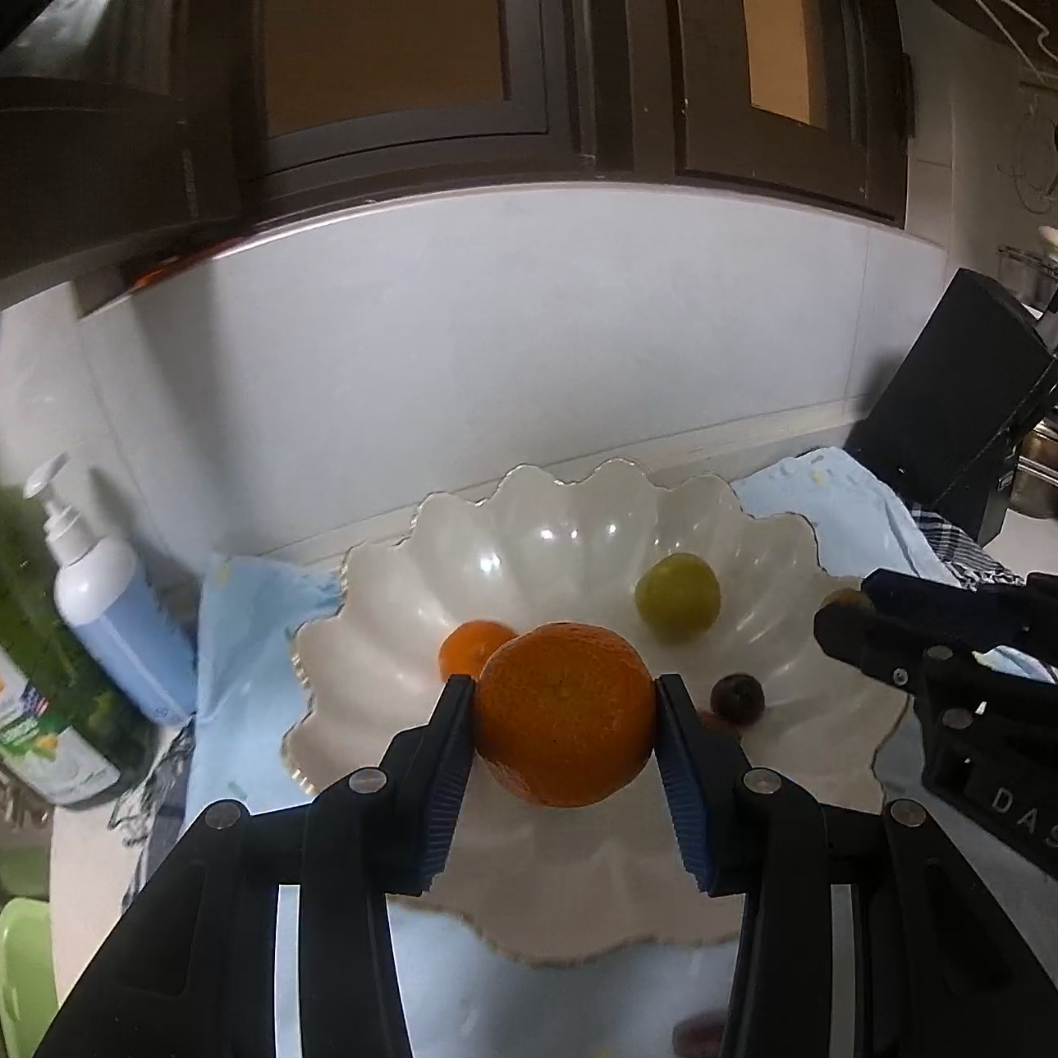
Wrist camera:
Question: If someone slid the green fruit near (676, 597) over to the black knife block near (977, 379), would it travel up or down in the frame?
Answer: up

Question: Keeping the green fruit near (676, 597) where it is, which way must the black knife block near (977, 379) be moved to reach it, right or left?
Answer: left

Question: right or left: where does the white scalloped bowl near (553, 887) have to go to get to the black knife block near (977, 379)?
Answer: right

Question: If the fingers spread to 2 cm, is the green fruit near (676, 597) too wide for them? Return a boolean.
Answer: true

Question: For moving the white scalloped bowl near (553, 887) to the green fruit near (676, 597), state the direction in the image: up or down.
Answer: up

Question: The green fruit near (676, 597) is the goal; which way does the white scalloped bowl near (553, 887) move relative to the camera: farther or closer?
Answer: farther

